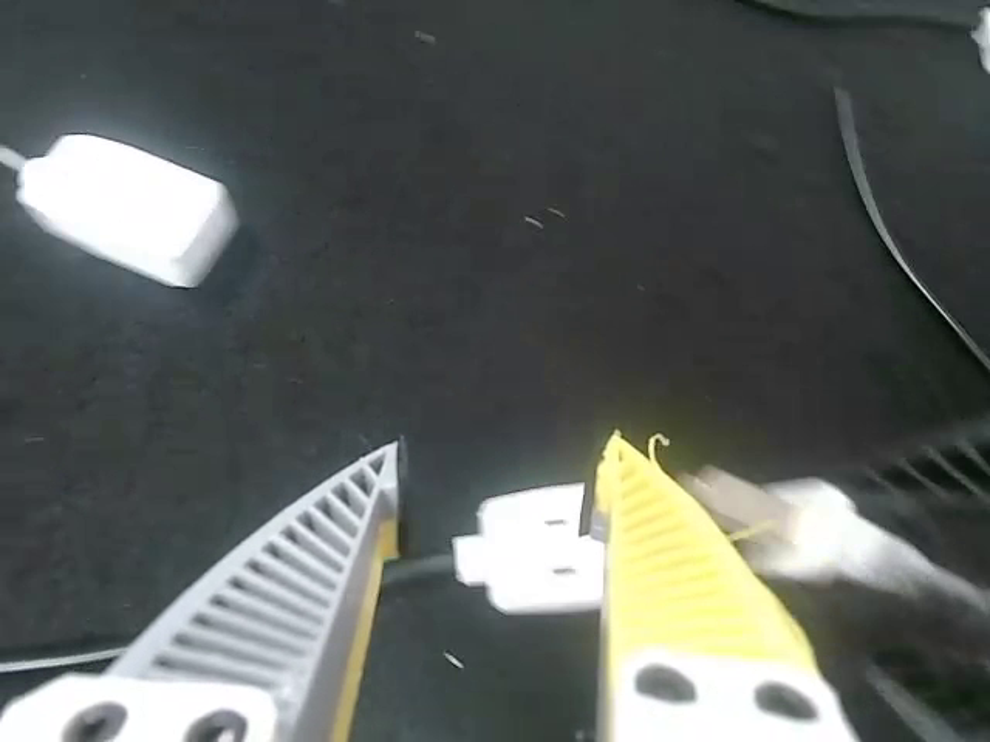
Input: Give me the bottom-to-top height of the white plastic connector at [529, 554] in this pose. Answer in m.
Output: about 0.019 m
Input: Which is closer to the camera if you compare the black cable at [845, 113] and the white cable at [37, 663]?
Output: the white cable
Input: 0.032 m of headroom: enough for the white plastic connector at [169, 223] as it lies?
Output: yes
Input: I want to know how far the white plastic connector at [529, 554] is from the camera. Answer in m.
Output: about 0.172 m
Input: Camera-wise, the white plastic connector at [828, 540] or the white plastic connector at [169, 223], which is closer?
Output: the white plastic connector at [828, 540]
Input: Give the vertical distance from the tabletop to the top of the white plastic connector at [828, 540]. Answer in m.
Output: about 0.099 m
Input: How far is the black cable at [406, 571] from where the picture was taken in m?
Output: about 0.185 m
